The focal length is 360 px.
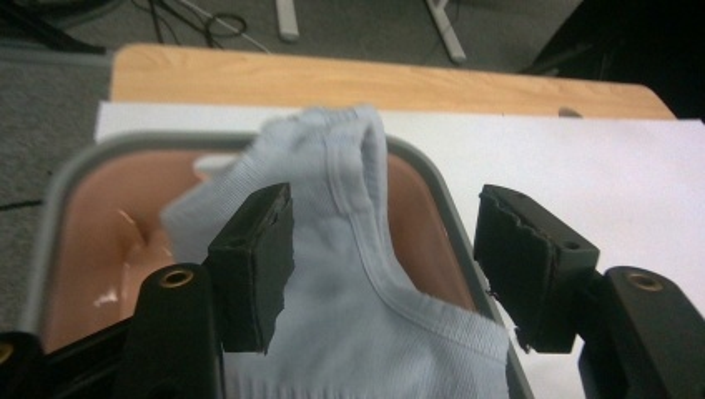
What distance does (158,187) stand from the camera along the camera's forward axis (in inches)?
8.03

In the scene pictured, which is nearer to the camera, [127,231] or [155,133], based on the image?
[155,133]

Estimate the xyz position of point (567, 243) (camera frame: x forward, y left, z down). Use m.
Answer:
(0.074, -0.045, 0.009)

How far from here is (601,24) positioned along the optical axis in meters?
1.28

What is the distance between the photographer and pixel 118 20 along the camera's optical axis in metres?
1.15

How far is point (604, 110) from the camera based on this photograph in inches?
21.08

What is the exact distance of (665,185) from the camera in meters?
0.44

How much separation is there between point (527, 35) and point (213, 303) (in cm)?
224.3

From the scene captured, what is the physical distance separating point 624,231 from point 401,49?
1.31m

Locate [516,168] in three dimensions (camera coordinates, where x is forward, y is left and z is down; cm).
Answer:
(38.0, -17.3, -3.3)

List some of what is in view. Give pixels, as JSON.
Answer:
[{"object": "ribbed cuff", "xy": [476, 338]}]

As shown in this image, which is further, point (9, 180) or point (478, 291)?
point (9, 180)

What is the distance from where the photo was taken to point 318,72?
398mm

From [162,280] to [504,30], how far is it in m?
2.14

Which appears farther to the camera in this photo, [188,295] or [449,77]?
[449,77]

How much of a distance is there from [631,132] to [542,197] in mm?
237

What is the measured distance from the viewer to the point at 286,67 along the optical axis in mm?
388

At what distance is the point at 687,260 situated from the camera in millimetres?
383
